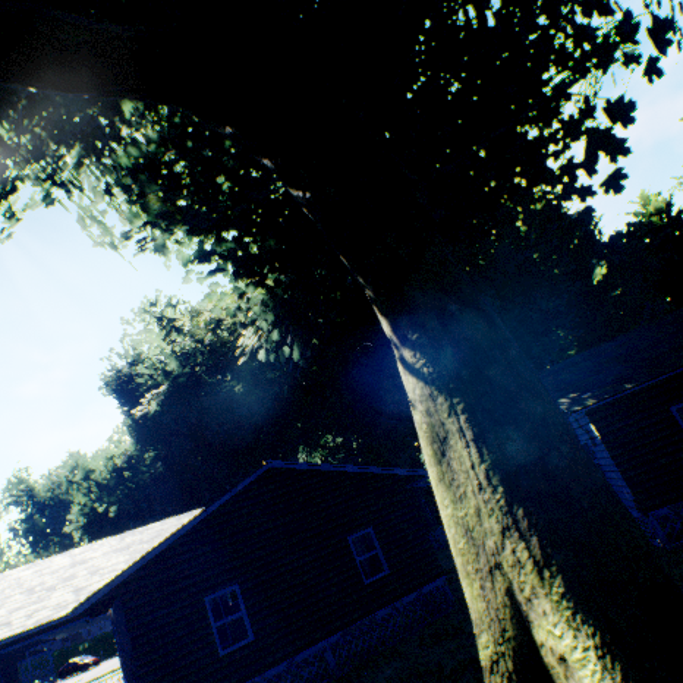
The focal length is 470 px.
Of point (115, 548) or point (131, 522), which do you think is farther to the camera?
point (131, 522)

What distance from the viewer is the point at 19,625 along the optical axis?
416 inches

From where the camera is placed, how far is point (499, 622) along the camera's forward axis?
713 centimetres

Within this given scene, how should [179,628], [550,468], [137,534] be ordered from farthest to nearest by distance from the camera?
[137,534] > [179,628] > [550,468]

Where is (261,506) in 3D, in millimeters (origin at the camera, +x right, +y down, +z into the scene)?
(-2626, 5424, 14766)

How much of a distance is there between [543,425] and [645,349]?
1124 cm

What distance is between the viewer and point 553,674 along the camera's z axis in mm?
6360

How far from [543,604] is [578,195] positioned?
52.7ft

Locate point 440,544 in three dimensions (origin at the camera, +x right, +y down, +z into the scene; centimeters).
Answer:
(694, 1449, 3251)

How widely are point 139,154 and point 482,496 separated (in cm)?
1583

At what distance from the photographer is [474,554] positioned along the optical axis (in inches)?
301

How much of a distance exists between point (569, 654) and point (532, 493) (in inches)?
80.5

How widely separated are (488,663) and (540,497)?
3.05 meters

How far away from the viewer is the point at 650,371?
46.1 feet

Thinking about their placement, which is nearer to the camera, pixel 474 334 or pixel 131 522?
pixel 474 334

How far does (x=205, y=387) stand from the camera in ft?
105

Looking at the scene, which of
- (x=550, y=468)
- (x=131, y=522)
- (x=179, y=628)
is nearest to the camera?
(x=550, y=468)

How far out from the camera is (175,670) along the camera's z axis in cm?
1157

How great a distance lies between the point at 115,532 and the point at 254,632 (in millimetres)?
22202

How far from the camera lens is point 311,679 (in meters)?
12.9

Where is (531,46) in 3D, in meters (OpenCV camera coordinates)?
(7.97, -12.38, 21.45)

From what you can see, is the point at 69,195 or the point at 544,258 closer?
the point at 69,195

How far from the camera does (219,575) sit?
13195mm
